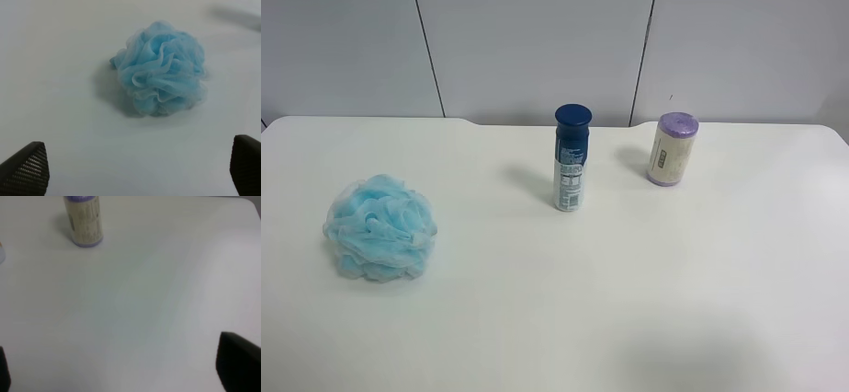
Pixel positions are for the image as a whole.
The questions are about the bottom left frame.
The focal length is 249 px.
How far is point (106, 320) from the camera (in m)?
0.414
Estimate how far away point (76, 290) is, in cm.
45.0
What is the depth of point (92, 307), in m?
0.429
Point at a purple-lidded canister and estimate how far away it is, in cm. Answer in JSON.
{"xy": [83, 220], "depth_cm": 46.9}
